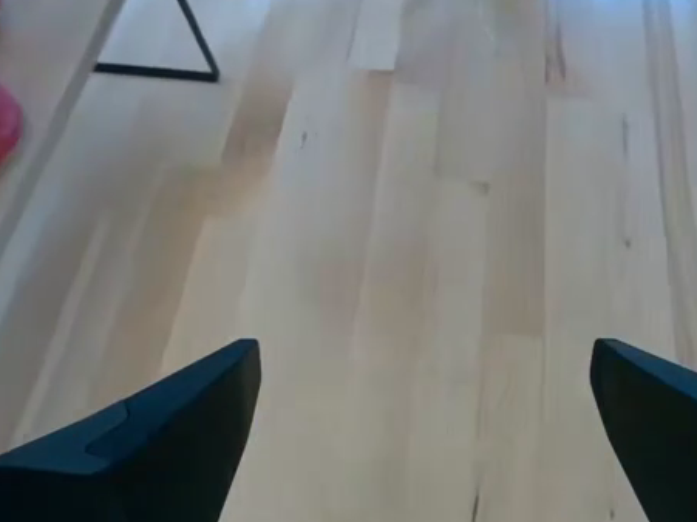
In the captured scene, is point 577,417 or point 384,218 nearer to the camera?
point 577,417

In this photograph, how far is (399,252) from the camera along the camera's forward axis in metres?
0.40

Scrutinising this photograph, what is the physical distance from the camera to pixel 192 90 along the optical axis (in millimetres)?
491

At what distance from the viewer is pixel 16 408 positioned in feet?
1.25

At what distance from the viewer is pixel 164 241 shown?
0.43 m

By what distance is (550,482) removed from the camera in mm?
325

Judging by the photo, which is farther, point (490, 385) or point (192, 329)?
point (192, 329)

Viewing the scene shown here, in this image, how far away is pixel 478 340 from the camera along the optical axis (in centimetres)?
36.8

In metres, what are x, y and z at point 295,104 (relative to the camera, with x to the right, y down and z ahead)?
(-0.048, -0.146, 0.472)

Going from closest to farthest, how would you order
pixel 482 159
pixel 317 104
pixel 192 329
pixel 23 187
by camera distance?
pixel 23 187
pixel 192 329
pixel 482 159
pixel 317 104

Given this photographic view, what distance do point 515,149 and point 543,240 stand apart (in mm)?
89

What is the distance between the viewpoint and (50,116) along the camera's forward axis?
0.984 feet

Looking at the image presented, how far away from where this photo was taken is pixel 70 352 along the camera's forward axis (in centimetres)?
39.5

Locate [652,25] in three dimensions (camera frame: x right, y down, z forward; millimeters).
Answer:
(297, -230, 473)

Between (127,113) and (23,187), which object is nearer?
(23,187)

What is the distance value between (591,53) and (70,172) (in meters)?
0.50

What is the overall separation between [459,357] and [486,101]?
0.785 ft

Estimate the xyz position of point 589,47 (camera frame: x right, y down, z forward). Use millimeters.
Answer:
(231, -205, 469)

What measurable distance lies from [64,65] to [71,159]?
0.18 meters

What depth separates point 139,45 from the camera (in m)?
0.52

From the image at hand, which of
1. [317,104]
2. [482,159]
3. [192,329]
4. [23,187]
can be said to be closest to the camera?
[23,187]

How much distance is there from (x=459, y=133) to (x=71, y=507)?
0.43 m

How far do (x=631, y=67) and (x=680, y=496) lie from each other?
48.8cm
